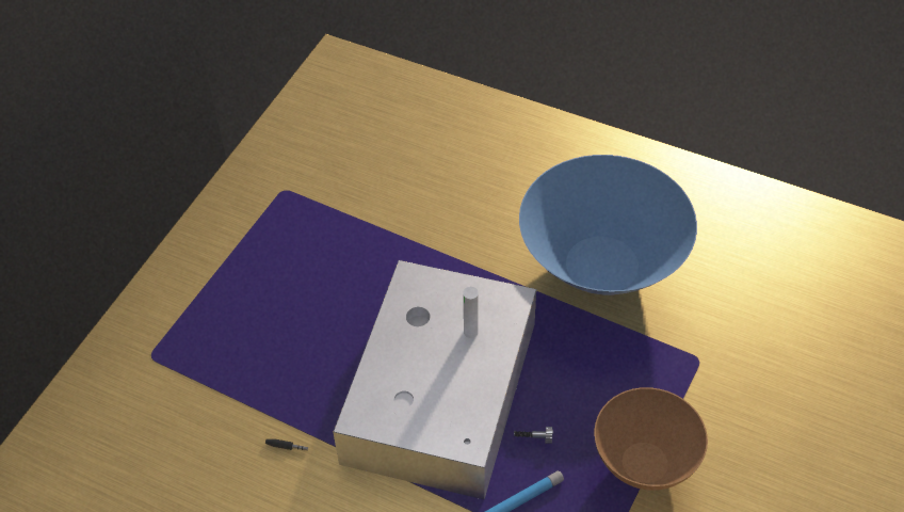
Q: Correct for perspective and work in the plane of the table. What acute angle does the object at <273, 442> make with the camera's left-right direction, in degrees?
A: 12 deg.
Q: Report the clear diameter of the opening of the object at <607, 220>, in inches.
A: 6.1 inches.
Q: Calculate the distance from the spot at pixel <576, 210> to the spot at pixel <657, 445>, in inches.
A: 9.6 inches.
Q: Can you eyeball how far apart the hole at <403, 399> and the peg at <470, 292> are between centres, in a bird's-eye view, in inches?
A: 3.4 inches.
